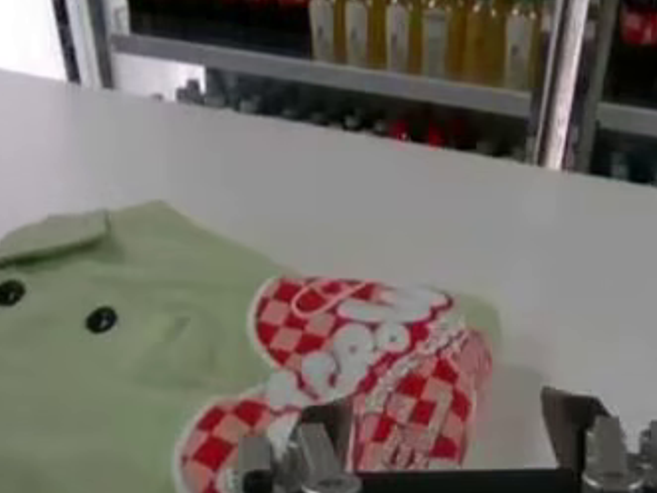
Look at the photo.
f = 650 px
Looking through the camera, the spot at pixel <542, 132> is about 0.945 m away.
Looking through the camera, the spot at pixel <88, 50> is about 2.322 m away.
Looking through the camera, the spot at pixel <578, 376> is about 0.311 m away.
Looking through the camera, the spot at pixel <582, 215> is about 0.475 m away.
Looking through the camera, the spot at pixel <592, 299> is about 0.375 m away.
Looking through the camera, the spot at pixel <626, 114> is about 0.968 m away.
